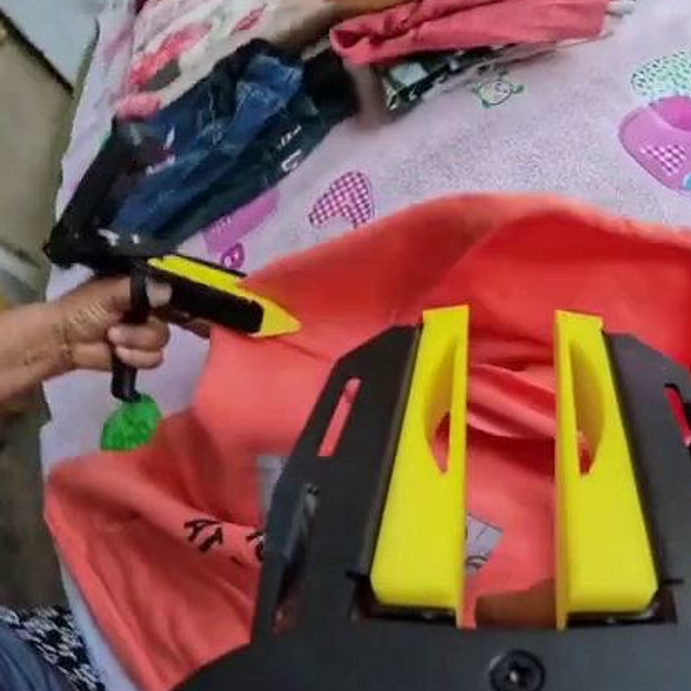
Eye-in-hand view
1. Find out if the spot at pixel column 541, row 129 is farther than 20 cm from the camera
True or false?
true
2. How far is the spot at pixel column 362, row 676 from me, looking through this camera? (in centimetres) Number only.
4.9
3. What's the distance to the spot at pixel column 140, row 5 from the camera position? (in centimetres) Number only.
148.3
